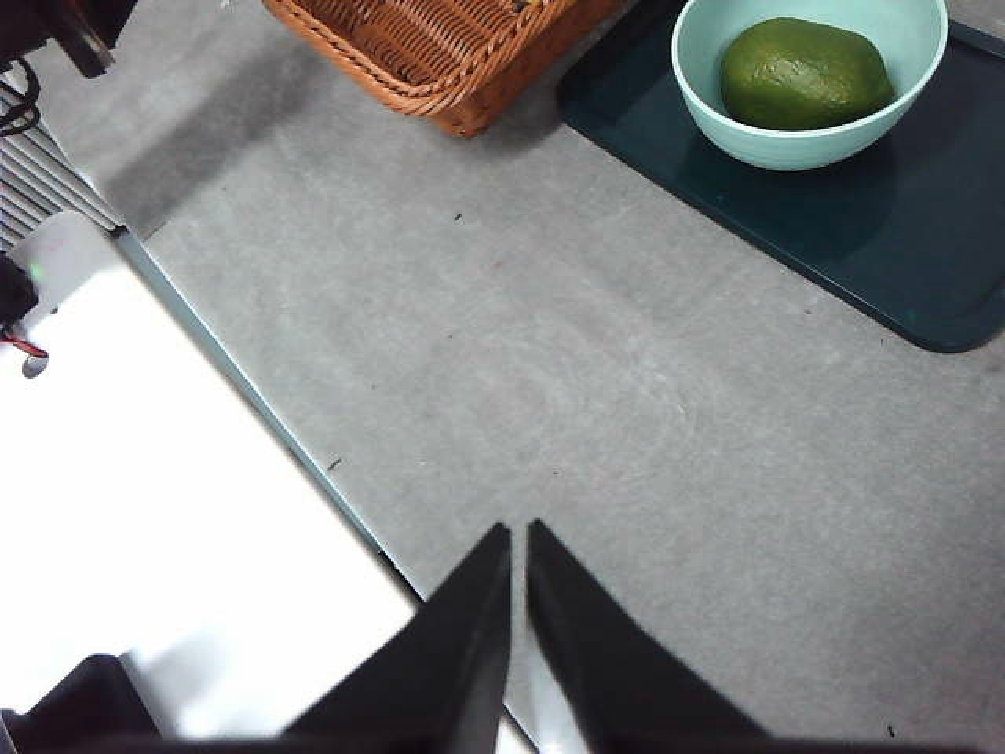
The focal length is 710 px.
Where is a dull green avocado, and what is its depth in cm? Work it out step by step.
Position in the image: (804, 74)
Edges: (720, 66), (893, 87)
Span in pixels = √((893 − 720)² + (87 − 66)²) = 174 px
Actual span ≈ 7.9 cm
Depth = focal length × actual span ÷ span in pixels = 710 × 7.9 ÷ 174 = 32.2 cm
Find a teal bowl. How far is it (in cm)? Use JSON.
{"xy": [785, 150], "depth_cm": 31.8}
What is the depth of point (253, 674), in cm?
33.5
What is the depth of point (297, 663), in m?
0.332
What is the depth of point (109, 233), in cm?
48.9
